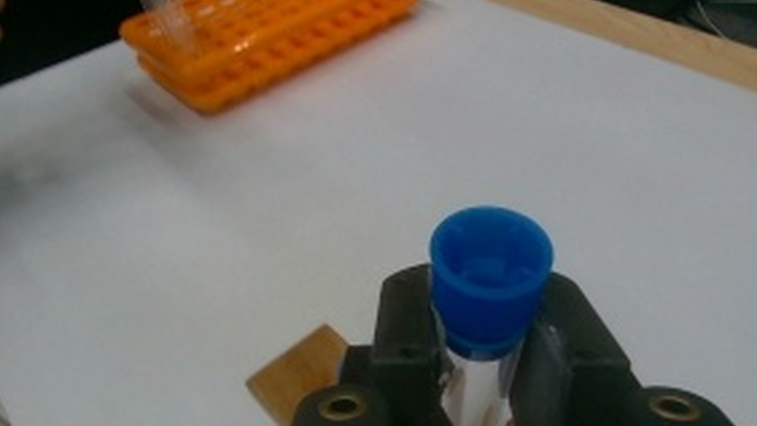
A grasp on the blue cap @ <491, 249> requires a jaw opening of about 1.5 centimetres.
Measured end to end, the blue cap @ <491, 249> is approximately 2.2 centimetres.
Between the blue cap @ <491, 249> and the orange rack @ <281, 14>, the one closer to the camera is the blue cap.
